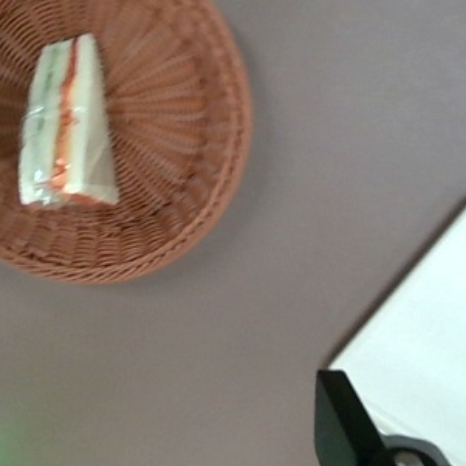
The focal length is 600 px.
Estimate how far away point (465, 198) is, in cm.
54.8
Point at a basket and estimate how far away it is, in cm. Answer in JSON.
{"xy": [185, 34], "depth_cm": 50.8}
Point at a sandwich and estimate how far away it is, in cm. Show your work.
Location: (70, 126)
Edges: (22, 122), (107, 118)
Size in the image = √((107 − 22)² + (122 − 118)²) = 85 px
Actual size ≈ 6.8 cm
Depth = focal length × actual size ÷ size in the image = 600 × 6.8 ÷ 85 = 48.0 cm
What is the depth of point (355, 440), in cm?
11.5
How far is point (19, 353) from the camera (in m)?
0.625
